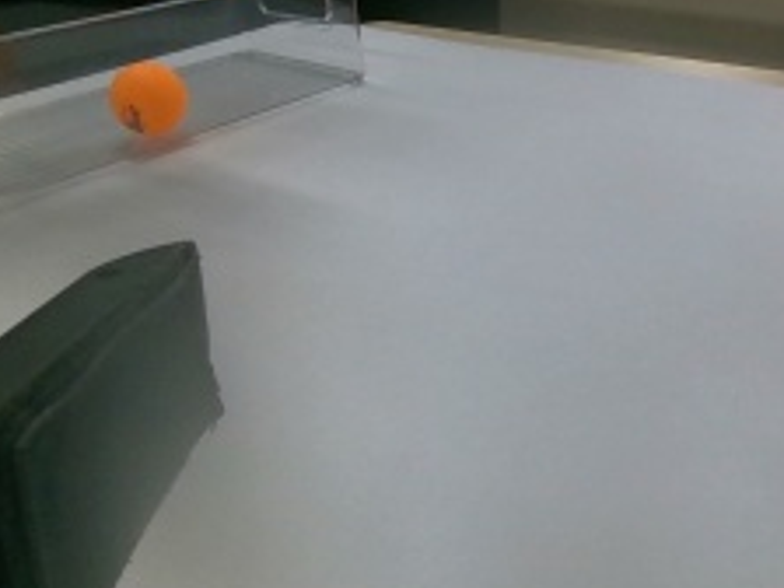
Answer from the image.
1. Is there more horizontal room between the orange table tennis ball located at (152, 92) and the right edge of the photo than between it and the left edge?
Yes
2. If the orange table tennis ball were pushed to the left in the image, would it end up nearer the photo's centre?
No
